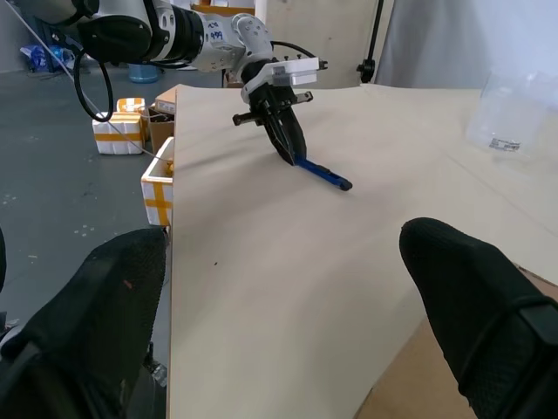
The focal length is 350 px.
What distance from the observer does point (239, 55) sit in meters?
0.430

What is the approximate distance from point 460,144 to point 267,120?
1.101 feet

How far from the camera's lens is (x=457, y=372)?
0.245 feet

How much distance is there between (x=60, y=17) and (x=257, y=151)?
269mm

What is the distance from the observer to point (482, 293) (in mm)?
66

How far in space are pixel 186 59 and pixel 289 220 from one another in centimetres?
21.8

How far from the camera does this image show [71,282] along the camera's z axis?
6.6 cm

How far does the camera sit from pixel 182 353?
0.236 meters

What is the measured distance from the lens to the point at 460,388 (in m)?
0.074

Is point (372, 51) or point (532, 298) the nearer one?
point (532, 298)

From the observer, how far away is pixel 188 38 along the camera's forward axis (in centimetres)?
37.5

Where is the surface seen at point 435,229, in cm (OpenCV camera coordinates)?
(4.2, 0.5, 8.8)

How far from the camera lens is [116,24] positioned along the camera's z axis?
0.302m

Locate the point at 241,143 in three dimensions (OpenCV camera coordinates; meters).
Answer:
(-0.045, -0.097, 0.508)

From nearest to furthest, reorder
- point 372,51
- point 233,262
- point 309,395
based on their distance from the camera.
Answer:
point 309,395
point 233,262
point 372,51

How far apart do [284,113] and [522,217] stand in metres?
0.306

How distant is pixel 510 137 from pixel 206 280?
0.530m

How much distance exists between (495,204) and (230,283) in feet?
1.110

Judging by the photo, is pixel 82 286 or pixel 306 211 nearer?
pixel 82 286

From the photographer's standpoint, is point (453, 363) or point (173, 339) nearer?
point (453, 363)

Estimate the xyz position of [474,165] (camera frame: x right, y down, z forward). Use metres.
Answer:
(0.295, -0.064, 0.500)

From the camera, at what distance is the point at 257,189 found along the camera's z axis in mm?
408

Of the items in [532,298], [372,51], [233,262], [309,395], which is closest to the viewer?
[532,298]
